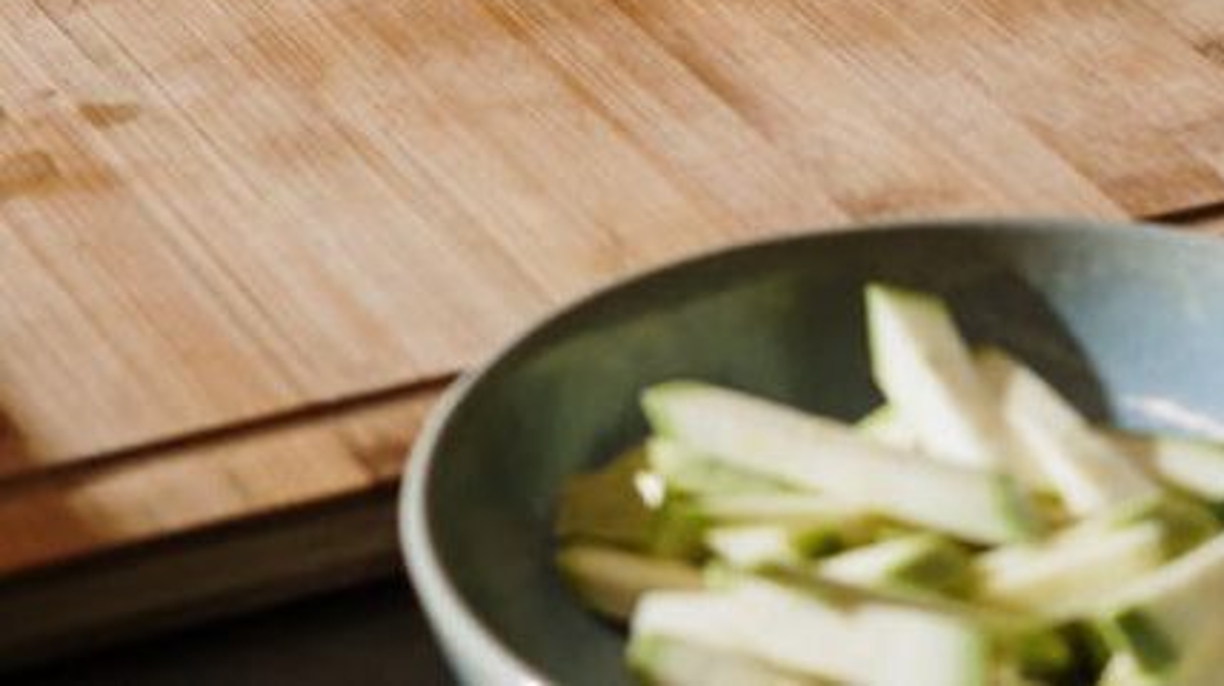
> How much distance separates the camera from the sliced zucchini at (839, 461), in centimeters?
88.2 cm
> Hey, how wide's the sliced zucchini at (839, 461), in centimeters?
1.2 cm
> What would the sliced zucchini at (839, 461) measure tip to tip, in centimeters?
6.9 cm
